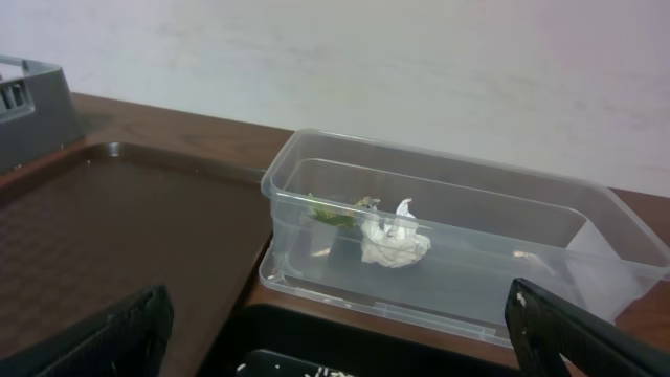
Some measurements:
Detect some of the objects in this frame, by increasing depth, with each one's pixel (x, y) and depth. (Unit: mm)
black tray: [261, 339], 251 mm
green leaf: [319, 214], 267 mm
crumpled white tissue: [398, 244], 271 mm
brown tray: [82, 233], 339 mm
clear plastic container: [488, 225], 377 mm
gray plastic crate: [38, 116], 452 mm

